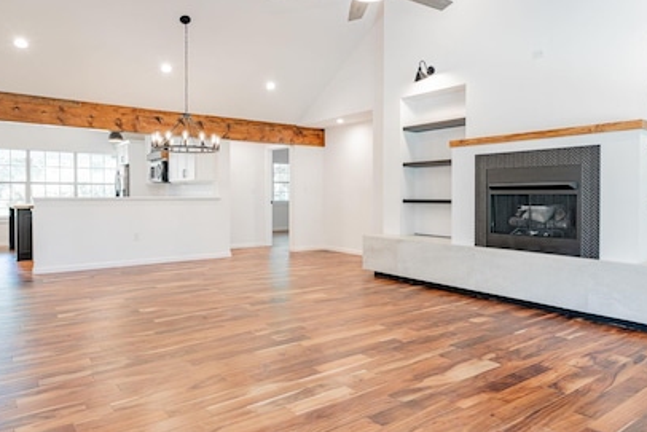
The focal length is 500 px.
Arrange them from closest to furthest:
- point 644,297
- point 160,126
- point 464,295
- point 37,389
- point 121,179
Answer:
point 37,389 → point 644,297 → point 464,295 → point 160,126 → point 121,179

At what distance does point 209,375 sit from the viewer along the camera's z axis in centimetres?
297

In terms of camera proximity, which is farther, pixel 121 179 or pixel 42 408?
pixel 121 179

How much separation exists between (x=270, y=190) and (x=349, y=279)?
457 centimetres

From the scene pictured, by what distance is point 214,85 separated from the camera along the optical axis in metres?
7.63

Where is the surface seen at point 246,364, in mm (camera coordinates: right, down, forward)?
(-463, 906, 3132)

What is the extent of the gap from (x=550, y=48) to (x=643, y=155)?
4.51 feet

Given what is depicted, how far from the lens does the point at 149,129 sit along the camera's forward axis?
783 cm

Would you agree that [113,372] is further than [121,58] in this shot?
No

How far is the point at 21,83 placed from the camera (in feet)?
22.4

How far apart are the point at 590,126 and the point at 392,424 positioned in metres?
3.08

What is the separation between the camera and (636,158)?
12.3 ft

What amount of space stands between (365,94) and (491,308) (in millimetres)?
4162

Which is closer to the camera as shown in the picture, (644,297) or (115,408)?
(115,408)

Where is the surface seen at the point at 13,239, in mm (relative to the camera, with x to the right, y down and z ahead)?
(-5940, 448, 10158)

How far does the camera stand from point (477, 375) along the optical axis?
2829 mm

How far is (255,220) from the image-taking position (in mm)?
10333

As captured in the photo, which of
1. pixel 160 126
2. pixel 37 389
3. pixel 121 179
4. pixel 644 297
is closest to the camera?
pixel 37 389

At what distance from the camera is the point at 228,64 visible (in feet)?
23.8

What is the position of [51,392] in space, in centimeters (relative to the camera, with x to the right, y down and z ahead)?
(-142, 93, 278)

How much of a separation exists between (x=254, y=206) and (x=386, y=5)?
206 inches

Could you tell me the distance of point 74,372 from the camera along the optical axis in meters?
3.09

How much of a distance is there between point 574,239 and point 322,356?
247cm
